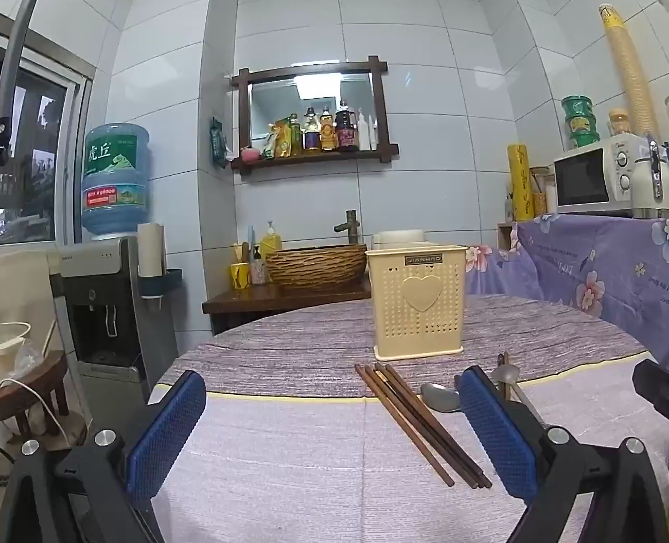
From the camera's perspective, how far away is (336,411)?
311mm

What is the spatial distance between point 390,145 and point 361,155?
14.9 centimetres

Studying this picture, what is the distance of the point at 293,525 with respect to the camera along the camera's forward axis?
0.16 meters

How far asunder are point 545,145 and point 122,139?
1713 mm

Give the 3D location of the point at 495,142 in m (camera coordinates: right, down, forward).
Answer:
(0.826, -0.666, 1.373)

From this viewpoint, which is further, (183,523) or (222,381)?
(222,381)

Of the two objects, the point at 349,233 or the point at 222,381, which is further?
the point at 349,233

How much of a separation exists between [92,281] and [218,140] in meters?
0.72

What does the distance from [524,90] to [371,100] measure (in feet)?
2.64

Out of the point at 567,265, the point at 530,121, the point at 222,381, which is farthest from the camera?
the point at 530,121

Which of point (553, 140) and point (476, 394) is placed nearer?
point (476, 394)

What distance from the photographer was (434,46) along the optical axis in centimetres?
131.9

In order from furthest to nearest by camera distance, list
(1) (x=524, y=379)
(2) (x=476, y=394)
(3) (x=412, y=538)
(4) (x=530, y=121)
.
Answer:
(4) (x=530, y=121), (1) (x=524, y=379), (3) (x=412, y=538), (2) (x=476, y=394)

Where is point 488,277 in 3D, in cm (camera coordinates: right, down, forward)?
(49.8, 1.6, 93.7)

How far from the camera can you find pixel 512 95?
130.8 cm

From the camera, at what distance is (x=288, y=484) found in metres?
0.20

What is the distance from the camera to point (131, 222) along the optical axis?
2.965 ft

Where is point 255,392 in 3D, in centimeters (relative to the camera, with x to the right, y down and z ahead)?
(-9.7, 14.9, 36.1)

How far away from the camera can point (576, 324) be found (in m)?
0.43

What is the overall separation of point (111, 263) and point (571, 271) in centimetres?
145.7

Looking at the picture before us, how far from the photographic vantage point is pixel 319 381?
0.39 metres

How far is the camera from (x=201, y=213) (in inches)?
42.08

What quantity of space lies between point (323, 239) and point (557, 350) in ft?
3.84
